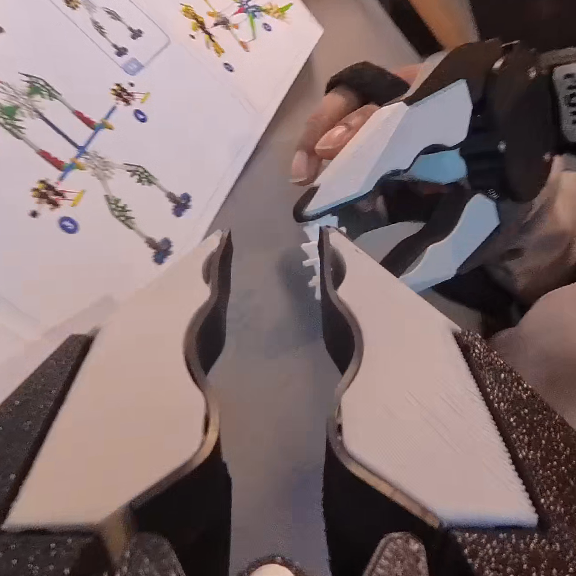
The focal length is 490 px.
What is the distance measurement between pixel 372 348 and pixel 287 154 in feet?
0.761

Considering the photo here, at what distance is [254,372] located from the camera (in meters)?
0.204

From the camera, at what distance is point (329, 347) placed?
116mm

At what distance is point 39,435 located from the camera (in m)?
0.074

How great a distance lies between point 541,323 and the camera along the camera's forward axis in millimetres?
327

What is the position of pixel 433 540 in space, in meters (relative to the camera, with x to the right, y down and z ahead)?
(0.019, 0.033, 0.064)

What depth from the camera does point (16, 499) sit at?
2.57 inches

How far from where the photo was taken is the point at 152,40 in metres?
0.248

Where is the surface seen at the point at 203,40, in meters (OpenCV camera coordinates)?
(-0.050, -0.144, 0.282)

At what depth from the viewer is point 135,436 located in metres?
0.074

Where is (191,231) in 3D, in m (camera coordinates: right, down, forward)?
(-0.043, -0.025, 0.213)

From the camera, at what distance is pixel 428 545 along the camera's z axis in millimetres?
64

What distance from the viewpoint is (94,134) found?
0.196m

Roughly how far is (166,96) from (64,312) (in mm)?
132
